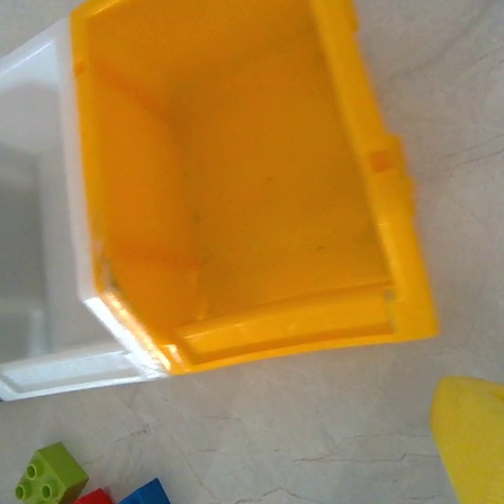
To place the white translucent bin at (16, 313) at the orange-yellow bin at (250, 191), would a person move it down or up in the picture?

up

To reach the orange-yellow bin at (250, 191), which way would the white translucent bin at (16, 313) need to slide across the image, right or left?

right

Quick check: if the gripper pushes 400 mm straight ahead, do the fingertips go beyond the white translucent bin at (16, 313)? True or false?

True

